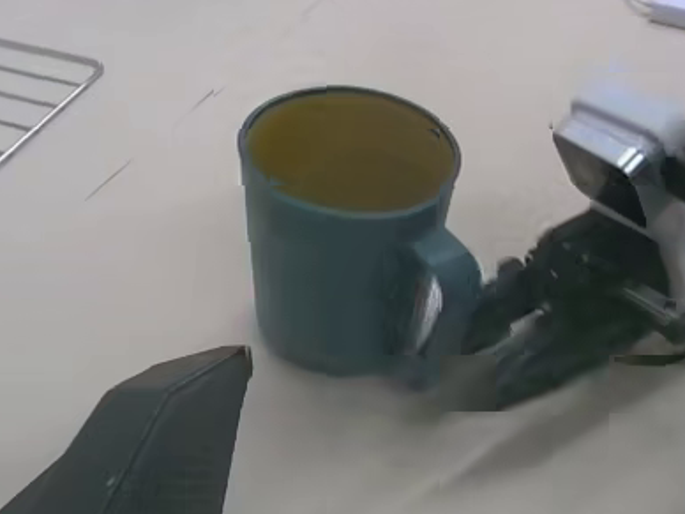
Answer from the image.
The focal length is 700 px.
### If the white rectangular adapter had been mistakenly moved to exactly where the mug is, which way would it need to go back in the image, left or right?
Right

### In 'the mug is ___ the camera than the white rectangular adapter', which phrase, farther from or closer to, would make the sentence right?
Closer to

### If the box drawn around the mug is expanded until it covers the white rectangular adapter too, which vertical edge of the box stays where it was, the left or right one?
Left

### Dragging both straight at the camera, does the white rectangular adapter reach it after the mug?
Yes

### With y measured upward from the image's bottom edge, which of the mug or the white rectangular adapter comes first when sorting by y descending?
The white rectangular adapter

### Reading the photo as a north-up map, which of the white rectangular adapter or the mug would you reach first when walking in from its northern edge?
The white rectangular adapter

